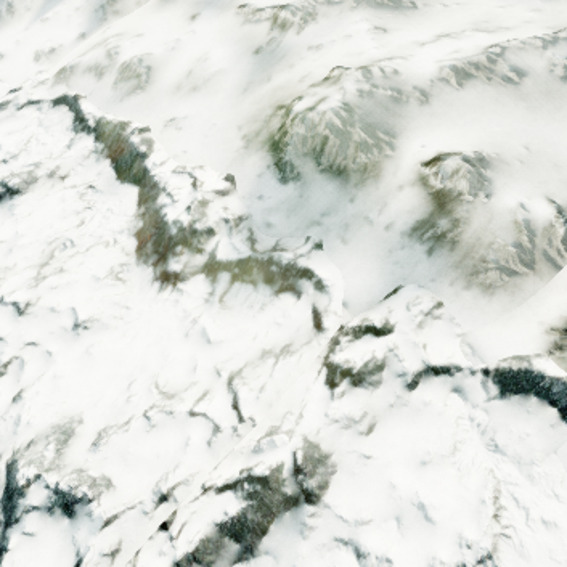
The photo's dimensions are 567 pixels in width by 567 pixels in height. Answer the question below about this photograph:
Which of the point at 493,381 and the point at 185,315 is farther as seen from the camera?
the point at 185,315

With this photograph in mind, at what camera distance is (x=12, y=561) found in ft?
11.7

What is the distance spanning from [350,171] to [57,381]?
3232 millimetres

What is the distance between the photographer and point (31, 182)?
19.0ft

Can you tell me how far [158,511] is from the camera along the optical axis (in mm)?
3752

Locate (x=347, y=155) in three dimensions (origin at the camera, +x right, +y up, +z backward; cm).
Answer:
(57, 121, -476)

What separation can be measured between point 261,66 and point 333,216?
242cm

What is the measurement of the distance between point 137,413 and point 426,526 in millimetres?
2114

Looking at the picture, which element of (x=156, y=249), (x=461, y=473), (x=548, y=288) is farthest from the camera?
(x=156, y=249)

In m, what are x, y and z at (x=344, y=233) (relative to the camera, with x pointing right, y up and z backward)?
(0.52, 0.47, -4.70)

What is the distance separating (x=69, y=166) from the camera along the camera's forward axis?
6025 mm

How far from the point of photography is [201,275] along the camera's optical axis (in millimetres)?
4833

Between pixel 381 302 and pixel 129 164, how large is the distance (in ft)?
10.8

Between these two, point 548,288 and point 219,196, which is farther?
point 219,196

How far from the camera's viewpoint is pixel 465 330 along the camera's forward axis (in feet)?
13.6

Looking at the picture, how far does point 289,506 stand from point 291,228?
7.67 feet

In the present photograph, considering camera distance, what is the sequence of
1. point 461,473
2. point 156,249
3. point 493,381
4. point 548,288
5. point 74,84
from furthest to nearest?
1. point 74,84
2. point 156,249
3. point 548,288
4. point 493,381
5. point 461,473

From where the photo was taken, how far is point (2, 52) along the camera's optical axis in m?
7.97

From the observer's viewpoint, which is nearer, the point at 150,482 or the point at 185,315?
the point at 150,482

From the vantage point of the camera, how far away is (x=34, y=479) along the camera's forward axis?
3.74 m

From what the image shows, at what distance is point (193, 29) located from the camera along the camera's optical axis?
6737mm

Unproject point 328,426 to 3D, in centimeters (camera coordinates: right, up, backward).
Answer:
(28, -97, -382)

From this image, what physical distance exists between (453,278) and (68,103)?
5572mm
